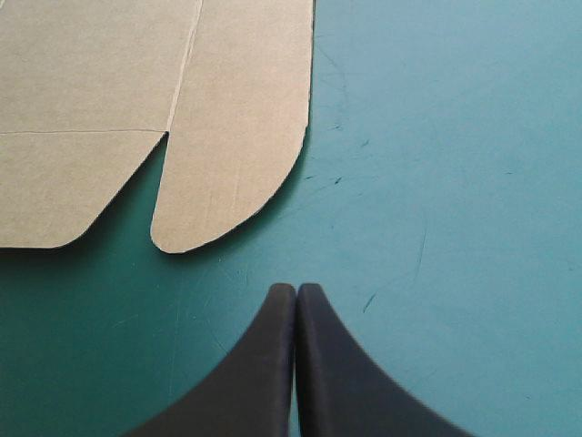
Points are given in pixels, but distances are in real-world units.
### How much is the distance from the spot at pixel (396, 173) to the spot at pixel (89, 76)?
25.0 centimetres

### How much is the distance from the spot at pixel (172, 269) to the spot at pixel (168, 53)?
18.0 centimetres

### How much is the distance from the spot at pixel (411, 370) to the spot at pixel (574, 178)?
14.8 centimetres

### How far away from the viewer does the spot at pixel (309, 124) sit?
30.9 centimetres

### Which one's nearer, the spot at pixel (89, 76) or the spot at pixel (396, 173)?
The spot at pixel (396, 173)

